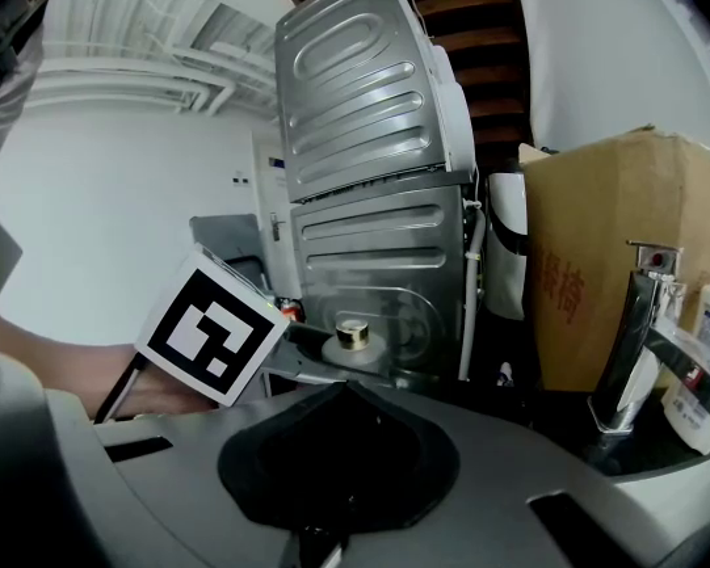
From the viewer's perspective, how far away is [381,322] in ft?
1.757

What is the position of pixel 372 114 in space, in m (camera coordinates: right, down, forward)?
(0.045, -0.402, 0.388)

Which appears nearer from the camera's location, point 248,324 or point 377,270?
point 248,324

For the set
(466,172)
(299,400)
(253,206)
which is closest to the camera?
(299,400)

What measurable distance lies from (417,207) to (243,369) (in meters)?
0.437

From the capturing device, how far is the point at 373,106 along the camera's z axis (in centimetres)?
38.0

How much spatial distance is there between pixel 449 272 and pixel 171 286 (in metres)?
0.457

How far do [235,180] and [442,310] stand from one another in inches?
85.96

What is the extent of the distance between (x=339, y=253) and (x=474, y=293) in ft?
1.169

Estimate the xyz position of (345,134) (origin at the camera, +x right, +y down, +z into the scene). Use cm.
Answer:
(-1.9, -37.9, 43.3)

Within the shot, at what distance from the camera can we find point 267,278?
1.863 meters

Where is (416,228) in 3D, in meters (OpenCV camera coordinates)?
(0.138, -0.123, 0.428)

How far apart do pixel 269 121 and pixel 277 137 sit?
0.227 meters

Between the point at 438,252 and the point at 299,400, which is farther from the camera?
the point at 438,252

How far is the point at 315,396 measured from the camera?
91 mm

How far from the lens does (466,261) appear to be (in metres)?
0.406

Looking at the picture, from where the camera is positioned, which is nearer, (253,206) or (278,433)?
(278,433)

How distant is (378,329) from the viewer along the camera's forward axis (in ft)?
1.791

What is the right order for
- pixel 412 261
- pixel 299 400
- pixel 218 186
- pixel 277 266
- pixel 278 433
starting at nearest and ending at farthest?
pixel 278 433 < pixel 299 400 < pixel 412 261 < pixel 218 186 < pixel 277 266

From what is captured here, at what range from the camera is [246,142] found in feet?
5.635

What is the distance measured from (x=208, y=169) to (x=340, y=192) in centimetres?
180.7

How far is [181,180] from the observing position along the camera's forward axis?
1236 mm

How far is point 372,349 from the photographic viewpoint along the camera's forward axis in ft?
0.564
